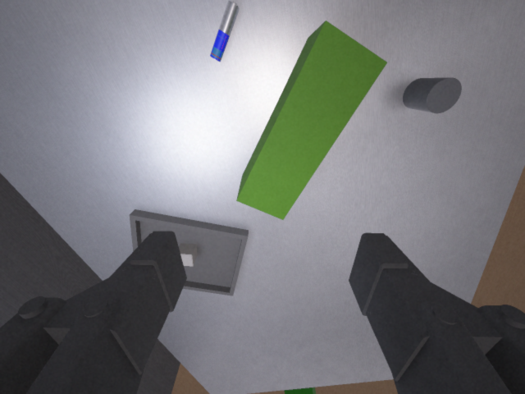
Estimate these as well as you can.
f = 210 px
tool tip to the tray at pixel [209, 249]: 26 centimeters
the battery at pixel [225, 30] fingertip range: 20 centimeters
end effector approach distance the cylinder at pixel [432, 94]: 15 centimeters
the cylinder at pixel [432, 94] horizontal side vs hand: right
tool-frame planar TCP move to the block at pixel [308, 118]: right 3 centimeters, up 3 centimeters
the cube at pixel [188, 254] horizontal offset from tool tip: left 11 centimeters
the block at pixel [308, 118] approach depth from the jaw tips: 12 centimeters
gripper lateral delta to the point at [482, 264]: right 35 centimeters
